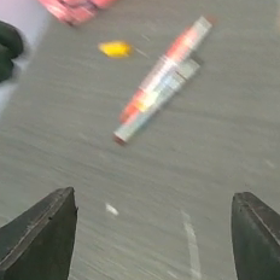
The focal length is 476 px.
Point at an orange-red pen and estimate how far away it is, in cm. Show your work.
Pixel: (180, 47)
Edge pixels: (121, 121), (207, 18)
Size in pixels = sqrt((207 - 121)^2 + (121 - 18)^2) = 134 px
Real size: about 15.8 cm
Depth = focal length * real size / size in pixels = 476 * 15.8 / 134 = 56.1 cm
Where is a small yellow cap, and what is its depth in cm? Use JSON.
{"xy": [115, 48], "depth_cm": 61.8}
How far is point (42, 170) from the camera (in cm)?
62.0
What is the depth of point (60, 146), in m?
0.62
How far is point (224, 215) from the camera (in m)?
0.43
